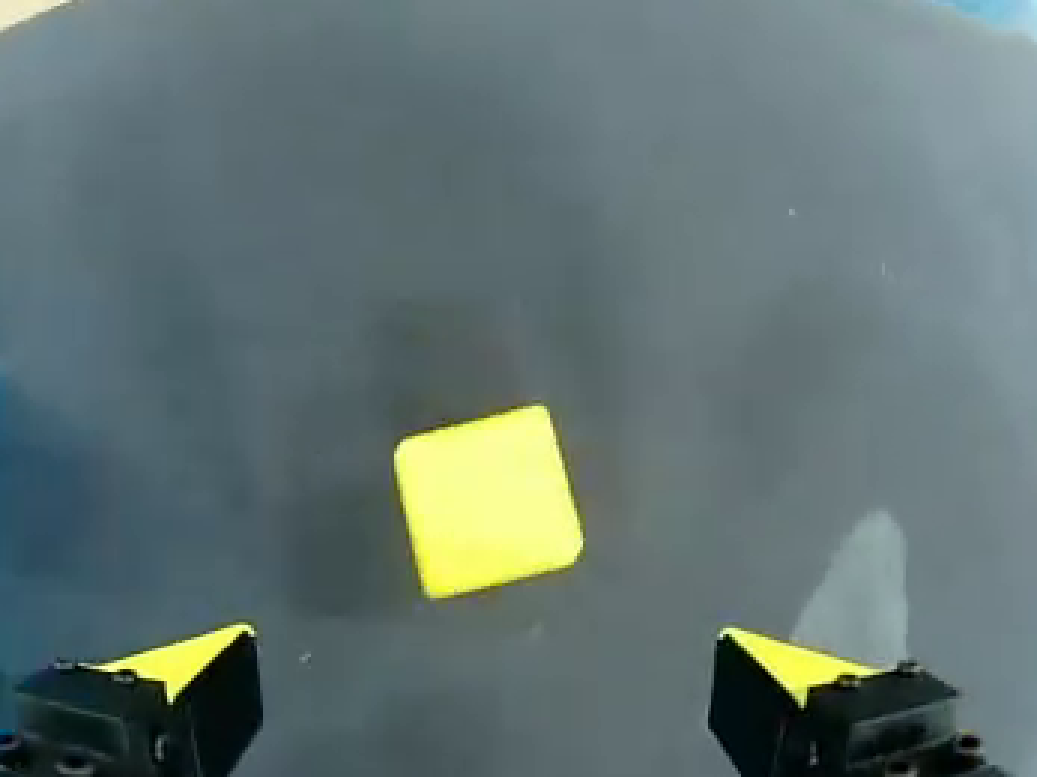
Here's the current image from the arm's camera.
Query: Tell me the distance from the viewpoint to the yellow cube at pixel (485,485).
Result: It's roughly 120 mm from the lens.
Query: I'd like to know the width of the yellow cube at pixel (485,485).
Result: Roughly 31 mm.
